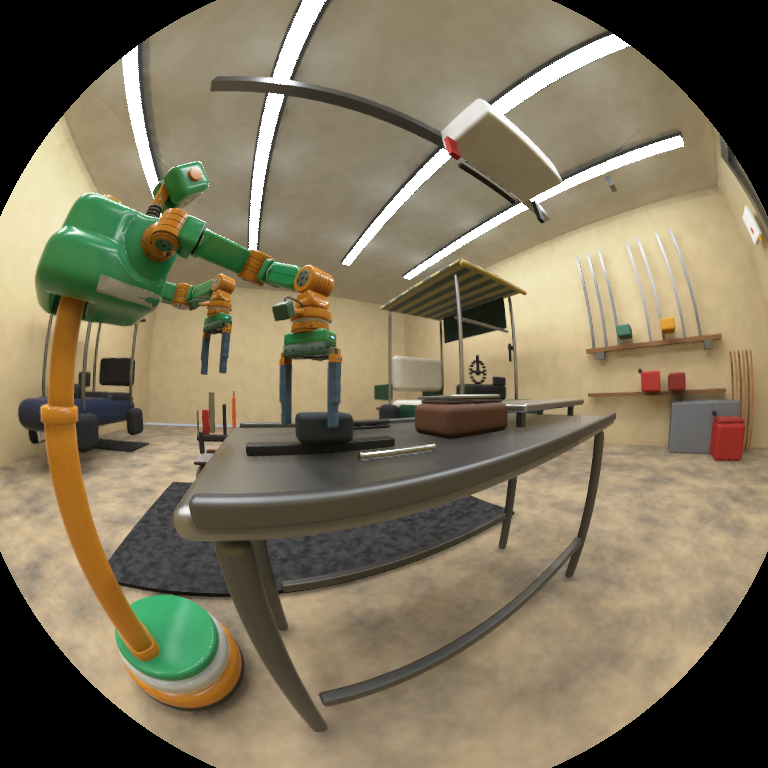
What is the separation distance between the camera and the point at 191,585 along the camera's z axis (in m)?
0.608

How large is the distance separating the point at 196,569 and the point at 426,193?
4885 millimetres

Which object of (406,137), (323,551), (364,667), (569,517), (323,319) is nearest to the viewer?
(323,319)

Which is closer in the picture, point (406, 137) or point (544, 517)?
point (544, 517)

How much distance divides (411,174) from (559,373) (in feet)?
13.951

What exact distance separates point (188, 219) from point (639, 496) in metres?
2.891

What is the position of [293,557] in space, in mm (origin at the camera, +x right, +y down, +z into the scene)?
(-464, 890, 1025)

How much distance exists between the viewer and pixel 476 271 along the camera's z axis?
9.413 feet

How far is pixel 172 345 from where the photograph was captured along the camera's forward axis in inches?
212.11

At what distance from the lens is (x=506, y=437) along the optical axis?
0.505m

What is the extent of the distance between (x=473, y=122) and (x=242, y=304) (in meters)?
7.195

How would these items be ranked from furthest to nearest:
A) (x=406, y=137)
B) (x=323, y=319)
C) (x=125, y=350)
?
(x=125, y=350)
(x=406, y=137)
(x=323, y=319)

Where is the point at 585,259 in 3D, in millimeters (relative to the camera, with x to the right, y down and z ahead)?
(3772, -2331, 3253)

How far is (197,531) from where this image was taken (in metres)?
0.142

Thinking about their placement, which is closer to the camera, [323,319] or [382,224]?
[323,319]

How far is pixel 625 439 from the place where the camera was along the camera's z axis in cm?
272.7

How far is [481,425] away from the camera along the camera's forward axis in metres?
0.543

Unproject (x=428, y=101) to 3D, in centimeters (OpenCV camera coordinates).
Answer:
(49.1, -311.6, 147.9)

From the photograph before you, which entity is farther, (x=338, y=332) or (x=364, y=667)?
(x=338, y=332)

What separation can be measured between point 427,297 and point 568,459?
329.1 centimetres

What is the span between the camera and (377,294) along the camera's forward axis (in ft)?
25.129

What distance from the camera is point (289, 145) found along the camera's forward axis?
206.0 cm

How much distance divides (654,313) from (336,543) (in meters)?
5.081
